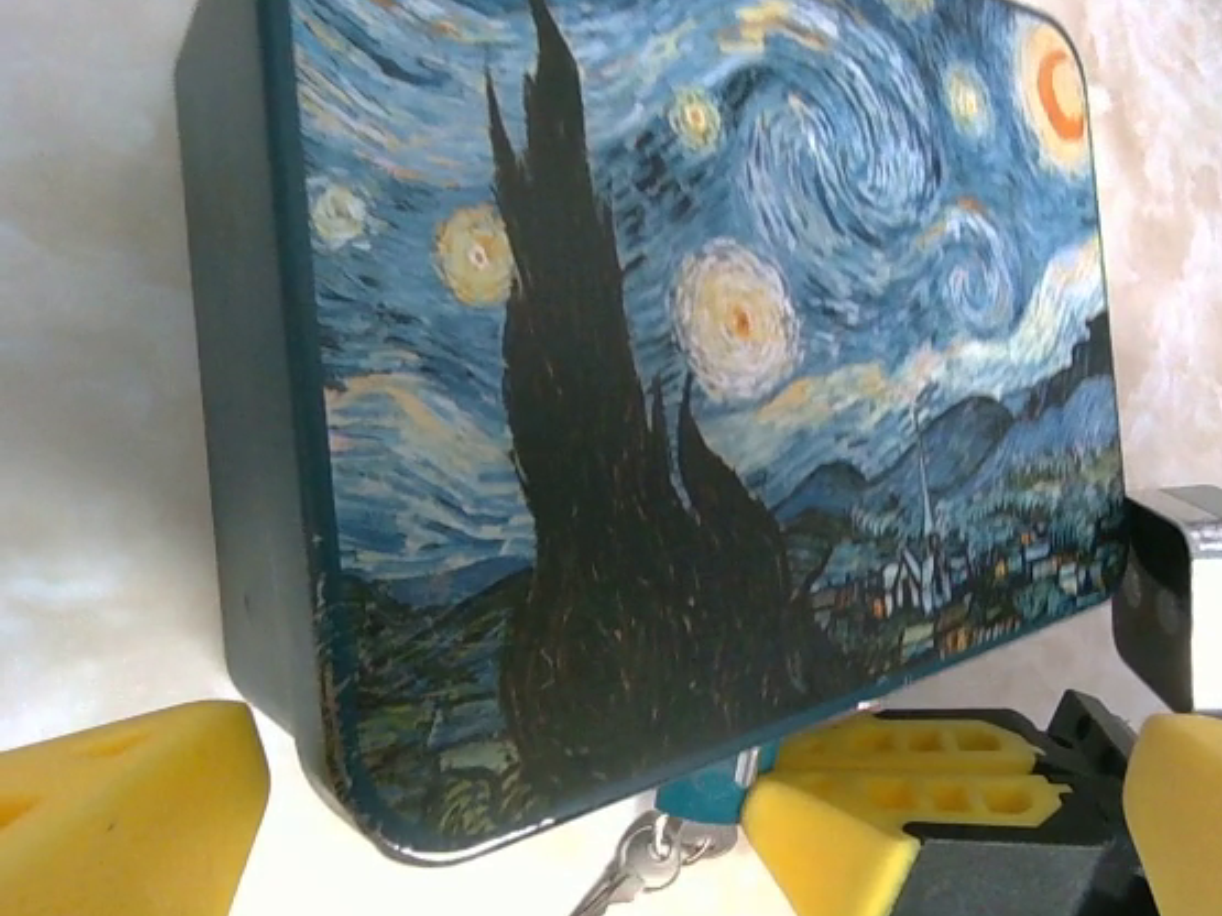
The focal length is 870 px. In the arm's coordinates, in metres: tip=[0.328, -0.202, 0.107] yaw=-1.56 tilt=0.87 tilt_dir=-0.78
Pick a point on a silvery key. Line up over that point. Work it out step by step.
Silvery key: at (622, 875)
Spot straight below the gripper: (595, 722)
Error right in the picture: about 0.056 m
Error up in the picture: about -0.053 m
Picture right, in the arm's axes = (cos(yaw), sin(yaw)) = (cos(-1.56), sin(-1.56)) = (0.011, -1.000)
Picture up, in the arm's axes = (-sin(yaw), cos(yaw)) = (1.000, 0.011)
Move = error right * picture right + error up * picture up = 0.056 * (0.011, -1.000) + (-0.053) * (1.000, 0.011) = (-0.052, -0.057) m
Goal = tip + move = (0.328, -0.202) + (-0.052, -0.057) = (0.276, -0.259) m
Distance to move = sqrt((-0.052)^2 + (-0.057)^2) = 0.077 m
Lined up already (within 0.02 m)? 0.077 >= 0.02, so no
